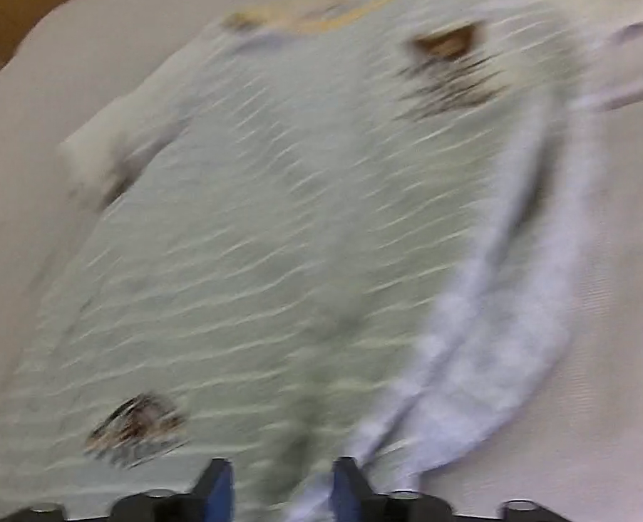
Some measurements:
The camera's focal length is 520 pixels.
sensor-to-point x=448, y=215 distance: 0.283 m
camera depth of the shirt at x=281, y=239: 0.314 m
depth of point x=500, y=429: 0.194 m
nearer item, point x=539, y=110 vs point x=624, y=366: Point x=624, y=366
